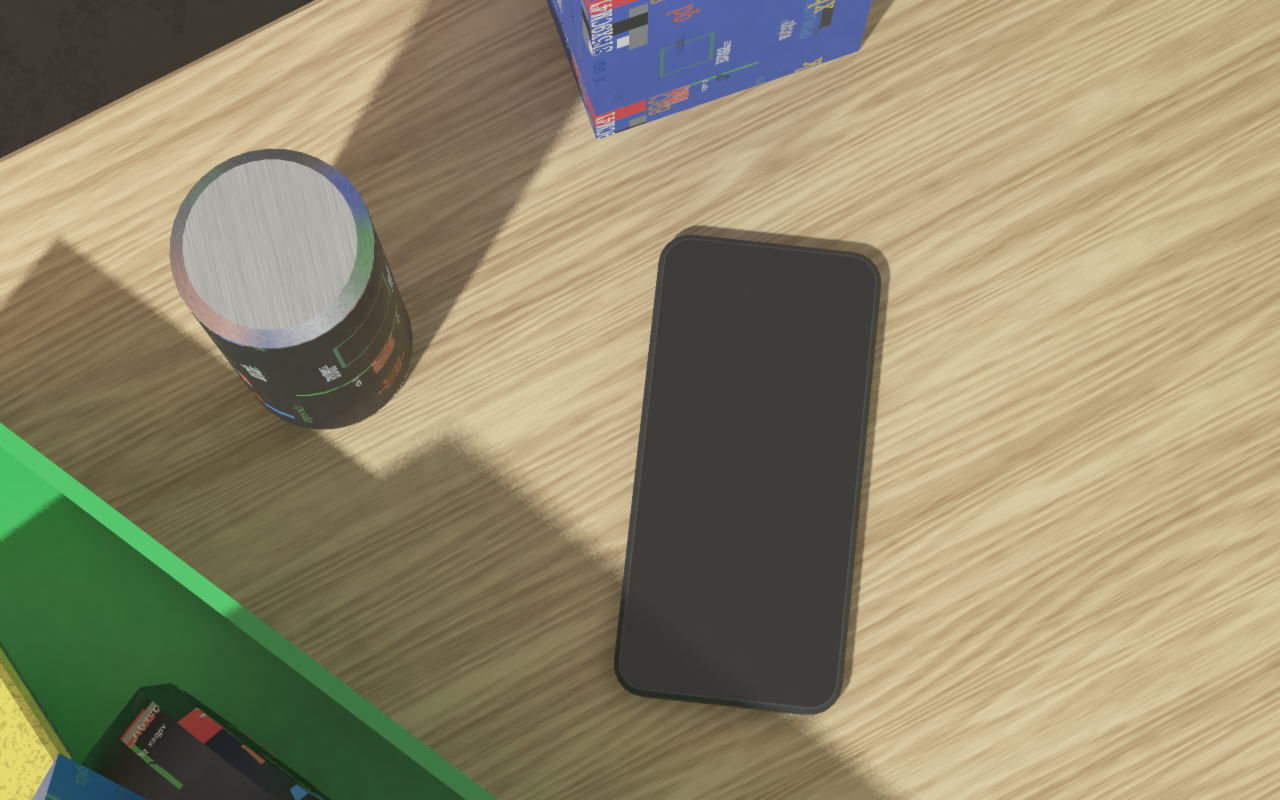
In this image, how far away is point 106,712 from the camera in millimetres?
821

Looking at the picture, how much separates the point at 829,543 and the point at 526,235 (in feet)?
0.44

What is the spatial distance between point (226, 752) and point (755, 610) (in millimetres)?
170

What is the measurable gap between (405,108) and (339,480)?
0.12 metres

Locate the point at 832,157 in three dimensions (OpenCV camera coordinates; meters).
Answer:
(0.059, -0.075, 0.855)

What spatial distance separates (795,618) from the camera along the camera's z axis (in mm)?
821

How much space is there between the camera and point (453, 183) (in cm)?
85.3

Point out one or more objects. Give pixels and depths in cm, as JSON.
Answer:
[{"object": "phone", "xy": [748, 475], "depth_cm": 82.9}]

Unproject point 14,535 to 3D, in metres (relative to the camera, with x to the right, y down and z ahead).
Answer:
(-0.187, 0.041, 0.830)

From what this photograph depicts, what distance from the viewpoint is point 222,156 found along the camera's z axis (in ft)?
2.80

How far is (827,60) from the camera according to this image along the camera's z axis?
0.86m

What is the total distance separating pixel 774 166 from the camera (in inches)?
33.63

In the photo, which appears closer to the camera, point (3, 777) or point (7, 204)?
point (3, 777)

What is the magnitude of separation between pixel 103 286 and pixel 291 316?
0.518ft

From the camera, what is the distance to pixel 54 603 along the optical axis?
82.7cm

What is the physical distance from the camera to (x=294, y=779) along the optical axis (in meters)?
0.76

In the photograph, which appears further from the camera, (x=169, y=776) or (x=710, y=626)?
(x=710, y=626)
